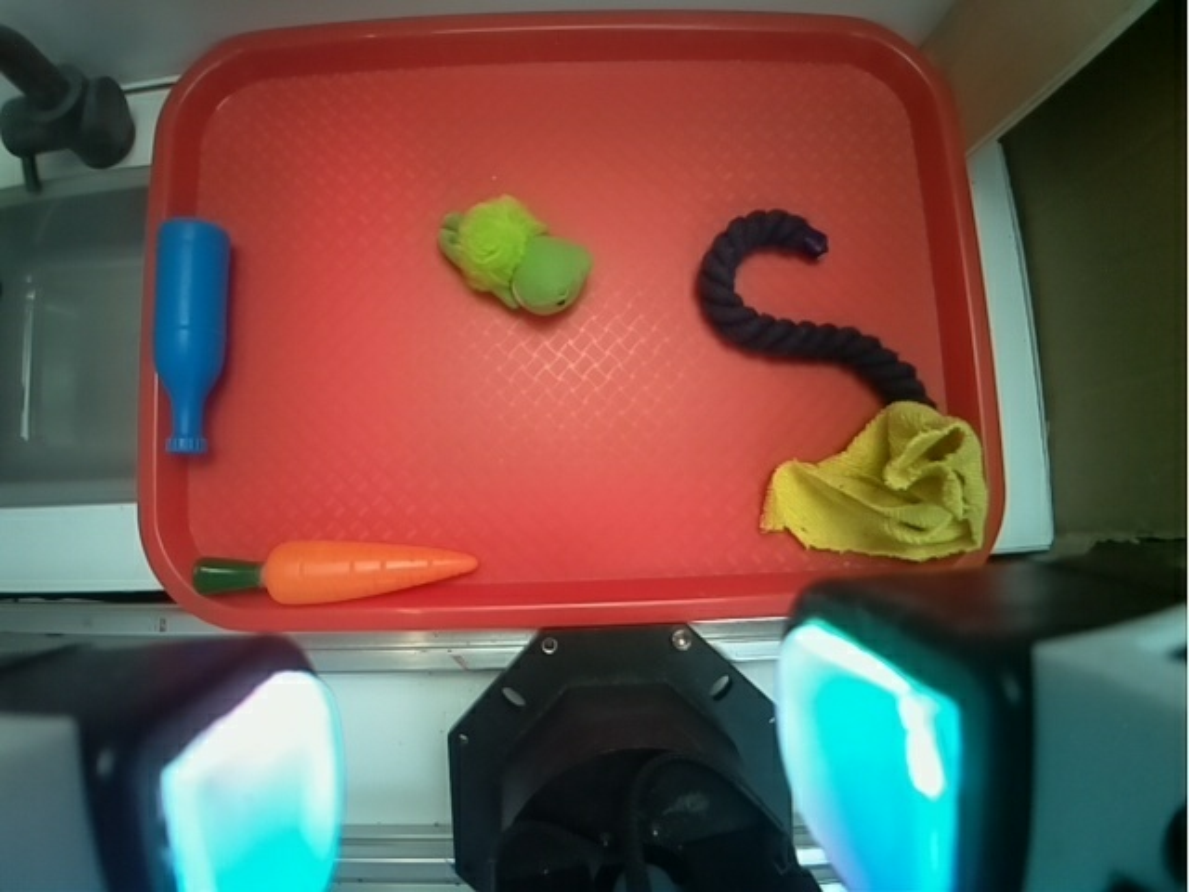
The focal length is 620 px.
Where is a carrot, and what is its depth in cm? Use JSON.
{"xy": [353, 567], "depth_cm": 27.6}
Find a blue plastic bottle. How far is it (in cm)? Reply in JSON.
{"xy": [192, 327], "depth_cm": 28.1}
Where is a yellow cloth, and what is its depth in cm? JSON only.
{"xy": [885, 482], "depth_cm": 28.2}
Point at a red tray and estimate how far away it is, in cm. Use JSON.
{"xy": [560, 56], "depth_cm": 31.5}
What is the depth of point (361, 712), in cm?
29.4
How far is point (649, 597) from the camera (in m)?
0.280
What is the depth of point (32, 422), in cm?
30.3
